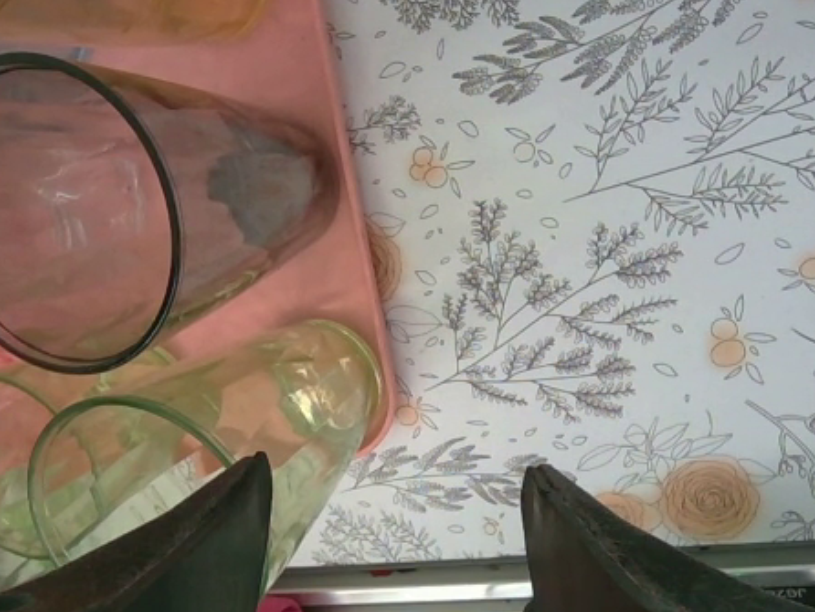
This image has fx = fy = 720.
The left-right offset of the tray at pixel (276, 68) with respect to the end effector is 5.1 centimetres to the left.
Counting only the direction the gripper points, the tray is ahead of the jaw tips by 20.7 centimetres.
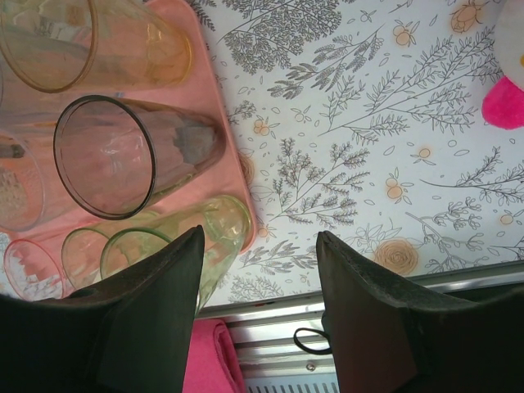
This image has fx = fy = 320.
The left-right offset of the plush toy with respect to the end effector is 17.3 centimetres to the right.
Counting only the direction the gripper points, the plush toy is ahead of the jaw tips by 11.5 centimetres.
